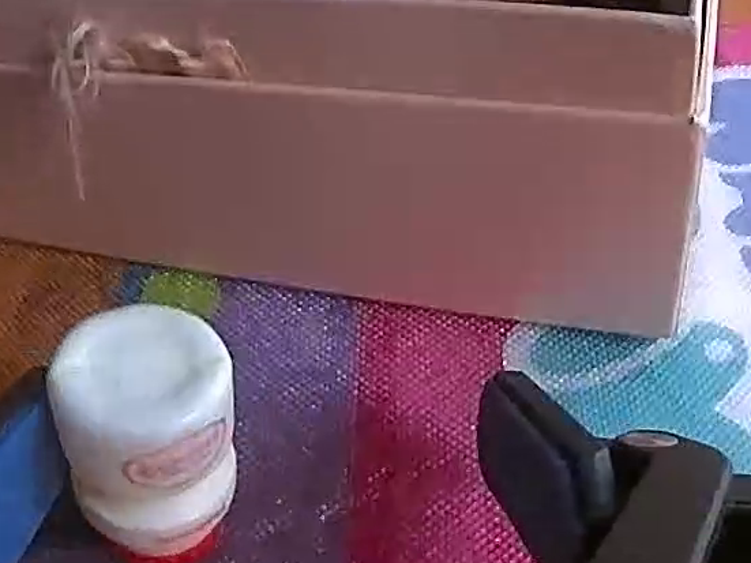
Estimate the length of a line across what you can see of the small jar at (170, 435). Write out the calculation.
Actual span ≈ 2.3 cm
Opposite edges: (61, 440), (232, 433)
Span in pixels = √((232 - 61)² + (440 - 433)²) = 171 px
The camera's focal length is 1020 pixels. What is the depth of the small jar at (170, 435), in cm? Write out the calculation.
Distance from the camera = focal length · actual span / span in pixels = 1020 · 2.3 / 171 = 13.7 cm
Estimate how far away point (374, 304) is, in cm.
20.4
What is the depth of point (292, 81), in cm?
17.7
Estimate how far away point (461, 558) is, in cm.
15.3
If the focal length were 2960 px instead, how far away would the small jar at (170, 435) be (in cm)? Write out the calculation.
Distance from the camera = focal length · actual span / span in pixels = 2960 · 2.3 / 171 = 39.8 cm
